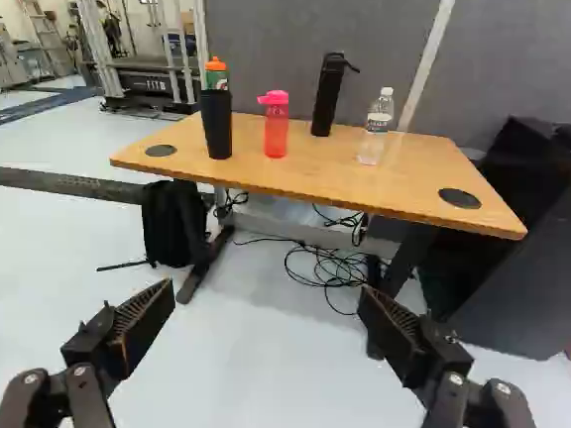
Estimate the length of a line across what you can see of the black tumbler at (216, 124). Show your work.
Physical size ~ 7.3 cm
Edges: (203, 124), (231, 124)
Apparent size = 231 - 203 = 28 px
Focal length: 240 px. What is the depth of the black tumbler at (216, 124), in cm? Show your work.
Depth = focal length * physical size / apparent size = 240 * 7.3 / 28 = 62.6 cm
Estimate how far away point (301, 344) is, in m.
0.985
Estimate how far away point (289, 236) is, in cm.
147.1
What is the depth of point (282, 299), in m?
1.144
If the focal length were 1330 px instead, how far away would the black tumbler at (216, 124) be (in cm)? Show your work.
Depth = focal length * physical size / apparent size = 1330 * 7.3 / 28 = 346.8 cm
